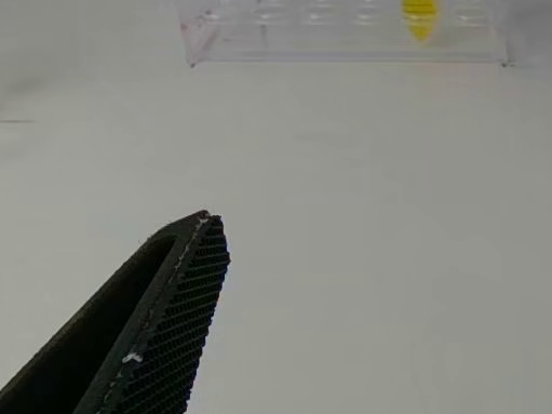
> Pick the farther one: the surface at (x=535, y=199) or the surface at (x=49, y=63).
surface at (x=49, y=63)
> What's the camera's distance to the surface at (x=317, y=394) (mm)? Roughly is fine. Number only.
275
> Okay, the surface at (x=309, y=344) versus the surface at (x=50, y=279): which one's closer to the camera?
surface at (x=309, y=344)
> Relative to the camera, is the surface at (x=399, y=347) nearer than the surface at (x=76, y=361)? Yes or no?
No
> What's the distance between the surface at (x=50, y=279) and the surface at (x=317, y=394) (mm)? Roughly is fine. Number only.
149
